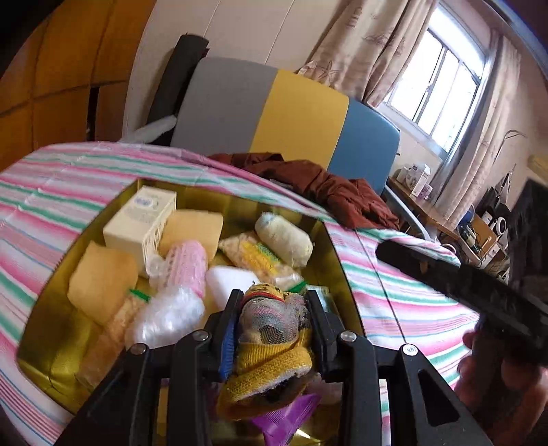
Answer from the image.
(1) Depth to the white rolled cloth at (284, 236), please.
A) 1938 millimeters
B) 978 millimeters
C) 494 millimeters
D) 249 millimeters
Solution: D
(2) Between the gold tin at (324, 250) and the pink roll at (186, 264), what's closest to the camera?
A) the pink roll
B) the gold tin
Solution: A
(3) What's the camera's distance to pixel (333, 411)?
A) 144 millimeters
B) 233 millimeters
C) 89 millimeters
Solution: A
(4) Does the white block at (229, 281) sit beyond the 110 millimeters mark from the camera?
A) No
B) Yes
Solution: B
